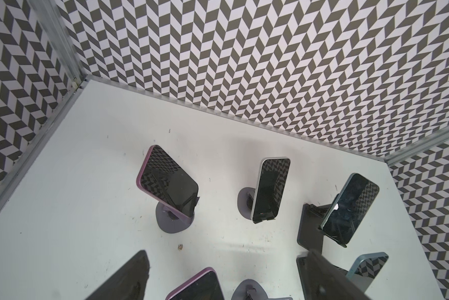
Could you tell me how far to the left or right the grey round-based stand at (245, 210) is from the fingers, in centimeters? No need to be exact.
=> right by 6 cm
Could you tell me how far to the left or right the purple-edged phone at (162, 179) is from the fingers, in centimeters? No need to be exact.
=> left by 10 cm
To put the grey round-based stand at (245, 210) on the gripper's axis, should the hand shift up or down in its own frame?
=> down
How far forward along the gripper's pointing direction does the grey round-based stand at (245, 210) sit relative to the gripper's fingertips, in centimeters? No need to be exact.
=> 28 cm
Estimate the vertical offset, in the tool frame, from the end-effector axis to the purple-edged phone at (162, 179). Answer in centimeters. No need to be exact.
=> down by 7 cm
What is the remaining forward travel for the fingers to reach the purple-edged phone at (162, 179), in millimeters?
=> 175 mm
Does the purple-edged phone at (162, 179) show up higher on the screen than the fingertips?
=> yes
